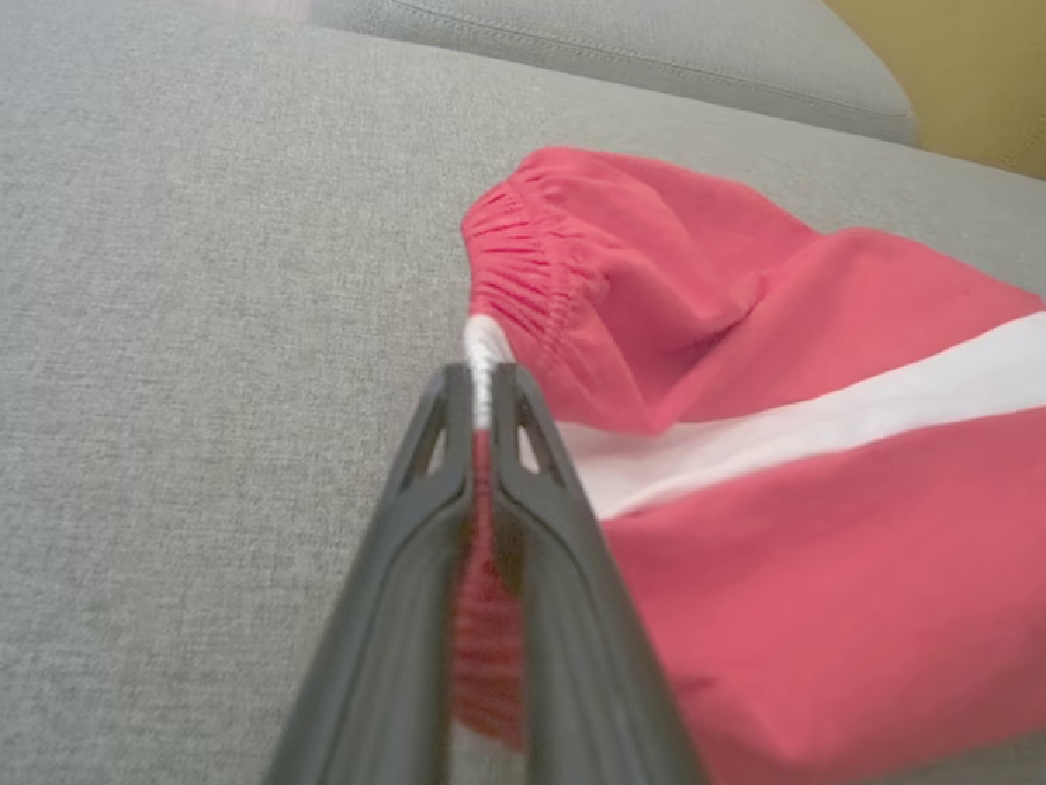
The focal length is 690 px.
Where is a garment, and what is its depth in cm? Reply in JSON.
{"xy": [893, 459], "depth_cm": 13.7}
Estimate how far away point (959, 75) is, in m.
0.65
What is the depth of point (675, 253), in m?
0.16
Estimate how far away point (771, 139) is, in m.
0.38
